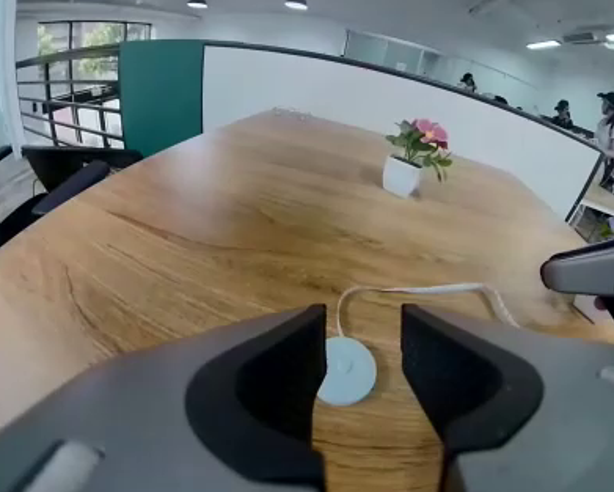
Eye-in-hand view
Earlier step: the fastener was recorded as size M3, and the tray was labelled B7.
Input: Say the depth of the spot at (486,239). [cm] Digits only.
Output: 32.8
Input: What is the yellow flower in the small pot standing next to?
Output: The flower in the small pot is pink rather than yellow, and it stands near a white partition.
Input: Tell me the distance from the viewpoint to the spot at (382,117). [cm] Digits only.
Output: 72.1
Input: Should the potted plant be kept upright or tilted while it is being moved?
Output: Upright
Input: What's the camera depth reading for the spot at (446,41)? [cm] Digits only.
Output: 343.5
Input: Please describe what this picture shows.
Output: A two-fingered gripper is positioned above a wooden table that holds a round, pale object with a white strip and a small potted plant, in a bright room with people in the background.
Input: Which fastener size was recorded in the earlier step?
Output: Size M3
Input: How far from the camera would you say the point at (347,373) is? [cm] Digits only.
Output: 17.2
